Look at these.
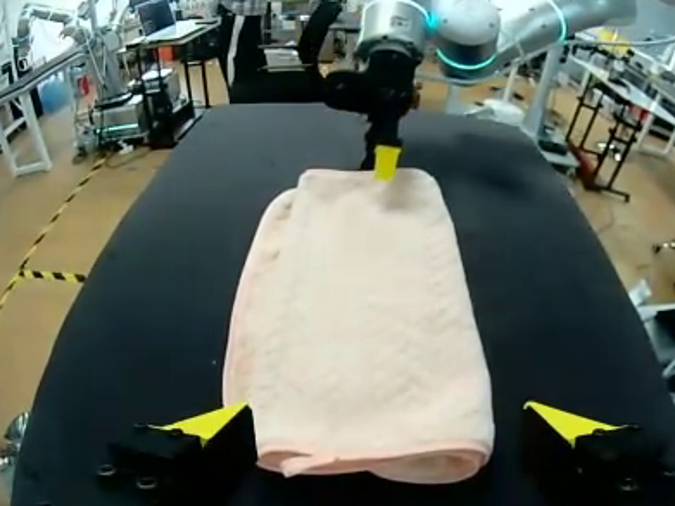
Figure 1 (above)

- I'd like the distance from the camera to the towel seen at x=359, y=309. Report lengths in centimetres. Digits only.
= 30.3
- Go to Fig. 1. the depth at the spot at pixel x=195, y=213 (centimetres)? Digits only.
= 44.6
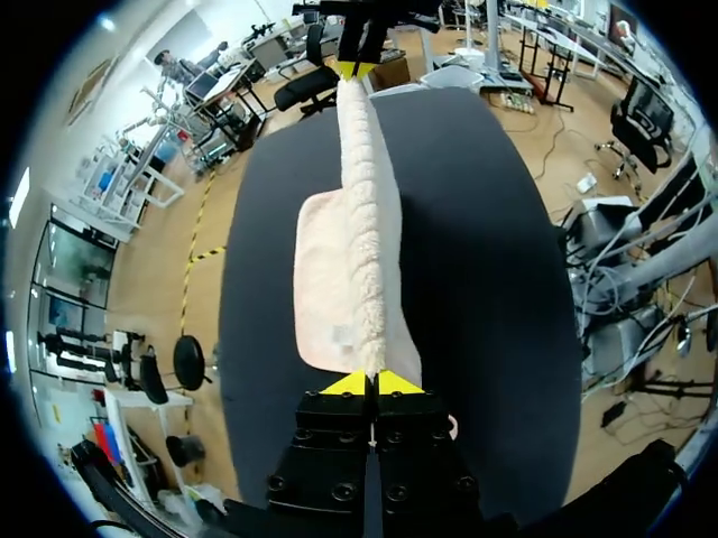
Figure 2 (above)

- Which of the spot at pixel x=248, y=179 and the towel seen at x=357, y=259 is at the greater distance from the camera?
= spot at pixel x=248, y=179
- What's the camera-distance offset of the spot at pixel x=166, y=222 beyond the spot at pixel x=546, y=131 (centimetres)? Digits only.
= 79.3
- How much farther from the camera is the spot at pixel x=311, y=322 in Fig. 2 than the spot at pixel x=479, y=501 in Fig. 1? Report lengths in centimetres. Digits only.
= 16.6
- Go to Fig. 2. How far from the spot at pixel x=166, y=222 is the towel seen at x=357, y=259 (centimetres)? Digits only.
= 289.8
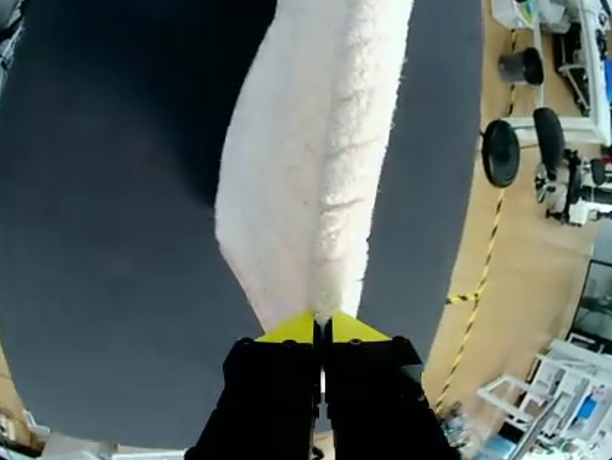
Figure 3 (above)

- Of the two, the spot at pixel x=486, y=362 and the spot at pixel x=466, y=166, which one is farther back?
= spot at pixel x=486, y=362
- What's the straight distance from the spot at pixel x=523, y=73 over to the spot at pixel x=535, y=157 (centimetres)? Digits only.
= 73.1
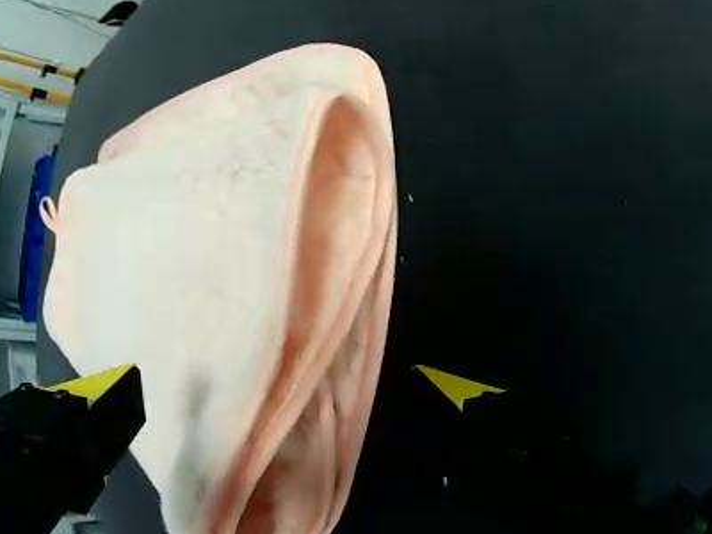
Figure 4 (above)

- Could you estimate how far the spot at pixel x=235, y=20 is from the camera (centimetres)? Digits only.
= 20.0
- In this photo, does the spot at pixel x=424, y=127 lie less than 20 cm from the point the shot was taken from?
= yes
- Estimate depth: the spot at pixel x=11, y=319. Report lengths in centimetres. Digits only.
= 135.1
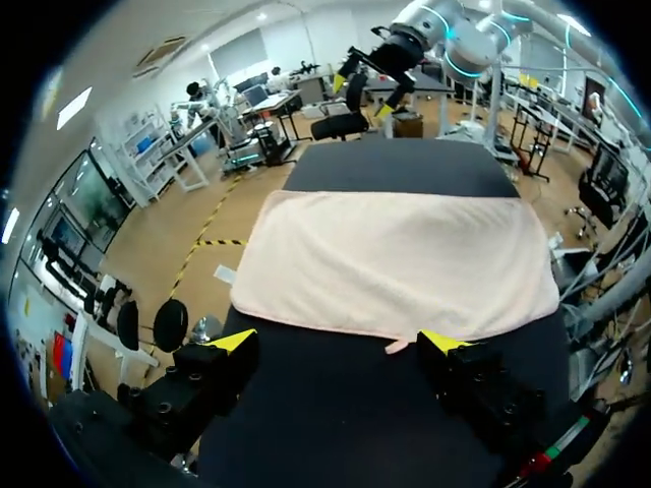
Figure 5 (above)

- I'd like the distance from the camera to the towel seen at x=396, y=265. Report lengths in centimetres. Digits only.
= 37.1
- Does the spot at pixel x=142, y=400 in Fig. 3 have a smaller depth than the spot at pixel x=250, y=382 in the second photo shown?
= yes
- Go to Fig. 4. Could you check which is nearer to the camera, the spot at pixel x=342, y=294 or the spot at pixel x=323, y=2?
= spot at pixel x=342, y=294
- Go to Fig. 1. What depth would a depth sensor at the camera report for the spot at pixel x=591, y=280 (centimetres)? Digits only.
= 37.5
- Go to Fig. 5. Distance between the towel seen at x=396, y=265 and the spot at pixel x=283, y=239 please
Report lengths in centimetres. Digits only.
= 24.3
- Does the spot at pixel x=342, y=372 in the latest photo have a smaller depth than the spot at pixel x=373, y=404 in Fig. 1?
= no
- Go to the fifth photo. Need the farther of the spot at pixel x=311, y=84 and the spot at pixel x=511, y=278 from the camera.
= spot at pixel x=311, y=84
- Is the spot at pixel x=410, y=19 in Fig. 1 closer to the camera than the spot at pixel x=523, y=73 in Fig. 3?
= yes
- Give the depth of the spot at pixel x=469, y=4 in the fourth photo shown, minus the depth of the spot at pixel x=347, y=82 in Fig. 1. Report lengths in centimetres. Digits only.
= -30.2
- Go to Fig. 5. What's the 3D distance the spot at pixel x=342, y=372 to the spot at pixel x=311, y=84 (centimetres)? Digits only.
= 379.6
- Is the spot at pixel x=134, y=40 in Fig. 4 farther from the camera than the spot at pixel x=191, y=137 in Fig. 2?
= no
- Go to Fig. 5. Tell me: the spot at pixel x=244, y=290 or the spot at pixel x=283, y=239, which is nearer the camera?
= spot at pixel x=244, y=290
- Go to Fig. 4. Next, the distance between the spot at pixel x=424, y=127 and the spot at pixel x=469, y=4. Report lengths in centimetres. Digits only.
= 5.3
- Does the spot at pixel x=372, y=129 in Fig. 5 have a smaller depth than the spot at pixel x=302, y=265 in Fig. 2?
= no
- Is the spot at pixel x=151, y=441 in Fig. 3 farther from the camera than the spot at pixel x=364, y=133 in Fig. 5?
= no
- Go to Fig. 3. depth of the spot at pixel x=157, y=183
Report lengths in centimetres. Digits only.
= 28.1
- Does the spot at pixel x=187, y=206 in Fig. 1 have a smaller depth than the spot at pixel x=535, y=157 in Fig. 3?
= yes
